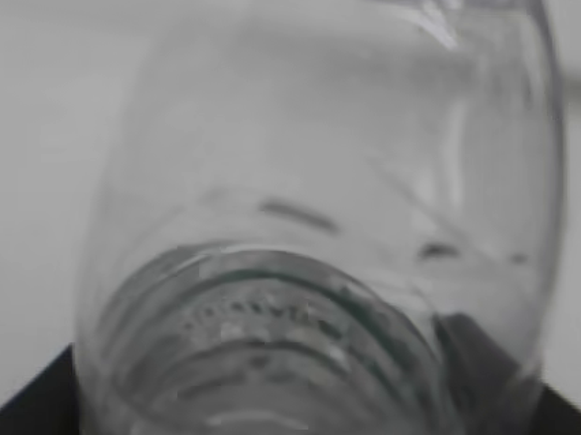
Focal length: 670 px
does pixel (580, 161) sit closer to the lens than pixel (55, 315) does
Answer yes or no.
no
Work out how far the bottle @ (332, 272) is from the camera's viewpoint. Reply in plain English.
Maybe 23.7 centimeters.
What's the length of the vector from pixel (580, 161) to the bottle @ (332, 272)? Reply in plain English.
Approximately 17.5 centimeters.
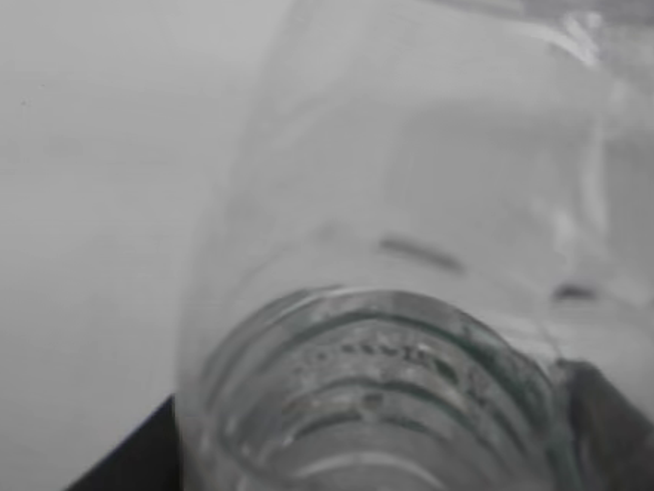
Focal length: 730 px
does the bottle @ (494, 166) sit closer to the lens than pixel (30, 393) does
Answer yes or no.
no
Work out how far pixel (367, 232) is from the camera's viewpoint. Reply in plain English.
Maybe 27.2 centimeters.
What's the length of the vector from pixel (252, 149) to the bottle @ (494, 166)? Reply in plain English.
Approximately 10.8 centimeters.
